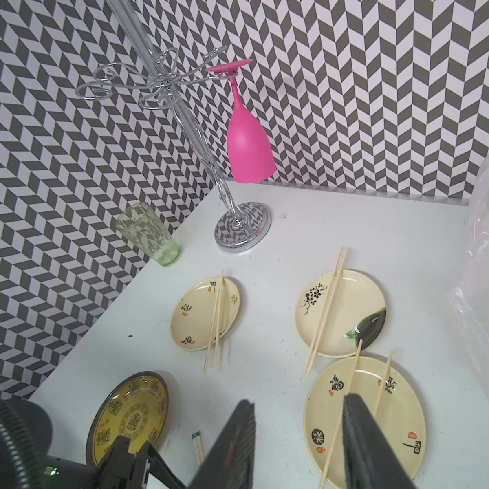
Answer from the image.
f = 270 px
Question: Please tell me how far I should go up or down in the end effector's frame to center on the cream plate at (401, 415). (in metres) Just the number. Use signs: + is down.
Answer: 0.239

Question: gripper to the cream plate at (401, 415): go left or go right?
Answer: right

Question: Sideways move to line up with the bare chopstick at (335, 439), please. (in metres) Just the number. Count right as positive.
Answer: 0.014

